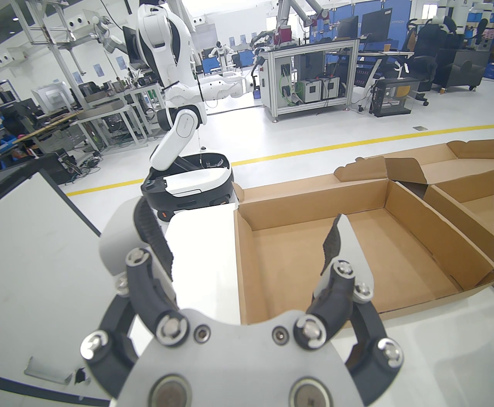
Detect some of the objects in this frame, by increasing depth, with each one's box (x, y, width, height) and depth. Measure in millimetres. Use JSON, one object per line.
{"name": "open cardboard box", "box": [234, 174, 260, 150], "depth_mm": 281}
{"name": "black computer monitor", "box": [360, 8, 32, 34], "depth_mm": 2100}
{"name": "white desk", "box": [358, 51, 56, 45], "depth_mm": 2221}
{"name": "black computer monitor", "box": [337, 16, 21, 23], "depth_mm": 2505}
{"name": "black office chair", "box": [396, 19, 51, 87], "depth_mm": 2506}
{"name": "blue partition panel", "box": [332, 5, 20, 33], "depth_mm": 2688}
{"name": "white desk", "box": [73, 105, 74, 50], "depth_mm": 2933}
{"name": "black office chair", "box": [232, 53, 10, 18], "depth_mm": 4324}

